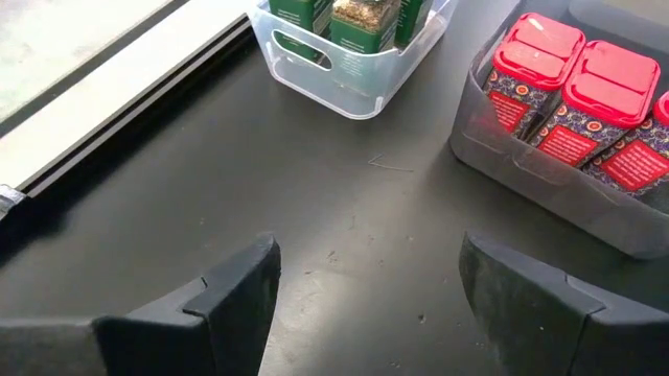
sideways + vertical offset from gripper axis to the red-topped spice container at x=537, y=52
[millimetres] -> right 124 / up 66
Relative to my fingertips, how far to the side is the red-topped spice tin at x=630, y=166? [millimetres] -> right 197
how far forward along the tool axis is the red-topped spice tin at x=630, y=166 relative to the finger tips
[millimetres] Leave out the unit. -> 133
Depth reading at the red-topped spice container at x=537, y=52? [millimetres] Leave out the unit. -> 226
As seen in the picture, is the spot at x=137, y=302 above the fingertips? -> no
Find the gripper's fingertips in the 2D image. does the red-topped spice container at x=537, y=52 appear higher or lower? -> higher
